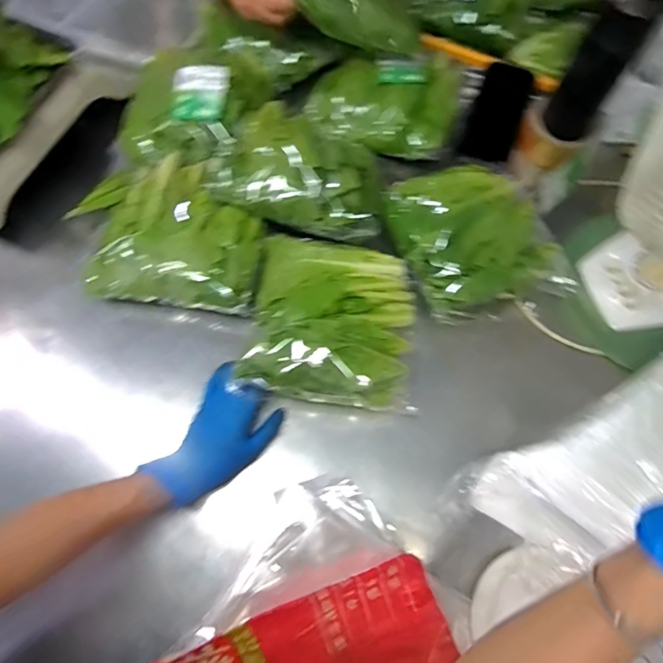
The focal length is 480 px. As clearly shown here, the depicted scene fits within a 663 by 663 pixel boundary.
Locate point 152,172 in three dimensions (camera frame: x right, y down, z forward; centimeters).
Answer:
(-22.7, -20.2, 60.8)

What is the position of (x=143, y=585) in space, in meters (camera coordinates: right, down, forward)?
(-0.195, 0.263, 0.497)

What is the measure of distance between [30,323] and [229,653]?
44.2 centimetres

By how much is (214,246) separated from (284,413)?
0.210m

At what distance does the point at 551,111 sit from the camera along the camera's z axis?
0.653 meters

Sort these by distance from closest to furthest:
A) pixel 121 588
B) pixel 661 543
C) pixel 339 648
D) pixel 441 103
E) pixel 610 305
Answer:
pixel 661 543, pixel 339 648, pixel 121 588, pixel 610 305, pixel 441 103

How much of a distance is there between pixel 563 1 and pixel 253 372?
0.841 m

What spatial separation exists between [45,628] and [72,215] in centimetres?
47.7

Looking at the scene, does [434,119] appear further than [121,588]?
Yes

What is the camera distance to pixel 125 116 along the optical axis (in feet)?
2.204

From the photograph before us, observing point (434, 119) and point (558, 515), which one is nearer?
point (558, 515)

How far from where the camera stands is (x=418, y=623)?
454mm

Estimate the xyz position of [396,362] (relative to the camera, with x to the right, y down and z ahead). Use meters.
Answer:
(0.072, 0.035, 0.532)

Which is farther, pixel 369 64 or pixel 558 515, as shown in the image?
pixel 369 64

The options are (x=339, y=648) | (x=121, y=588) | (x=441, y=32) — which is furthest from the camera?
(x=441, y=32)

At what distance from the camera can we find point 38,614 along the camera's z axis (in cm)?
48.5

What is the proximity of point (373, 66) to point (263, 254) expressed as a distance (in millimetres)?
302

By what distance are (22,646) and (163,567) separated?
0.145 meters

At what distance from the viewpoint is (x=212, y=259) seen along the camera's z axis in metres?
0.552

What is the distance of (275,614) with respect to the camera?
42.0cm

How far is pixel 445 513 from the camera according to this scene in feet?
1.689

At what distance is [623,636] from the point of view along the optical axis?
0.274 metres

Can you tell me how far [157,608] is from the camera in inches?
19.06
